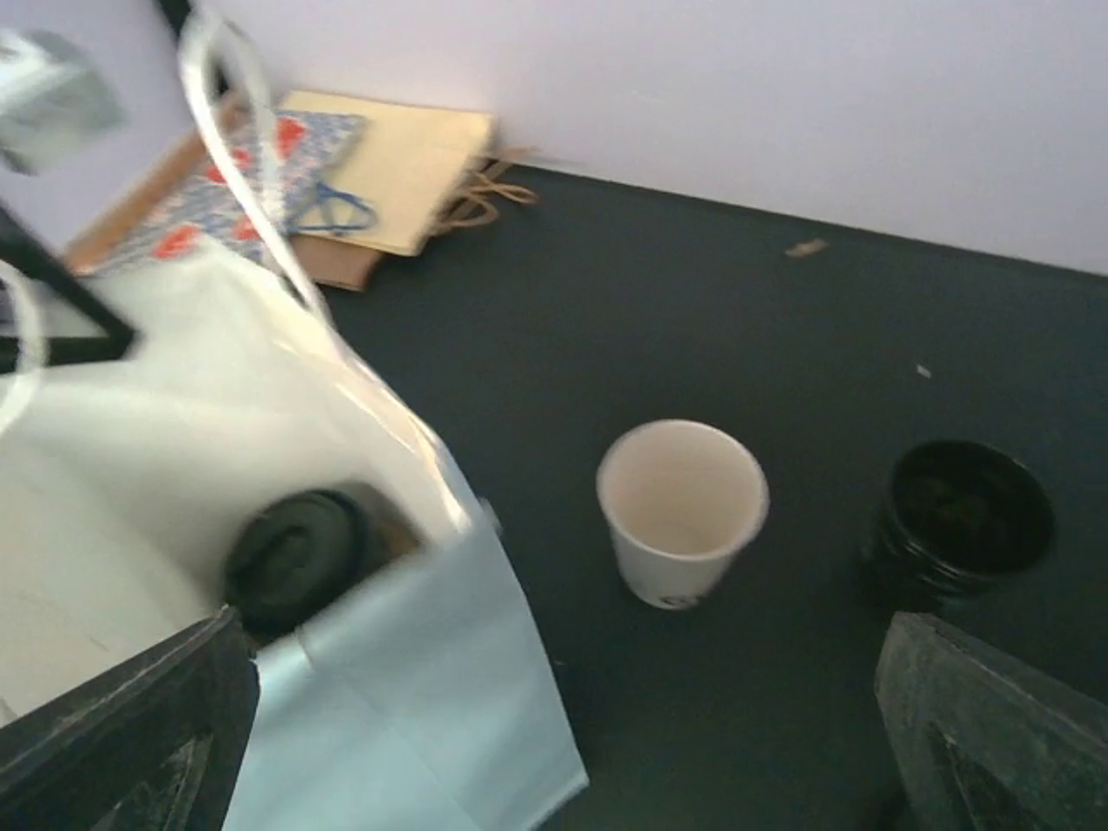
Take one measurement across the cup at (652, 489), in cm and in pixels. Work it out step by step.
Actual size ≈ 8.8 cm
Opposite edges: (608, 454), (734, 556)
Apparent size = √((734 - 608)² + (556 - 454)²) = 162 px
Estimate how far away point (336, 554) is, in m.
0.350
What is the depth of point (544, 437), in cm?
53.1
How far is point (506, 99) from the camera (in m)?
0.714
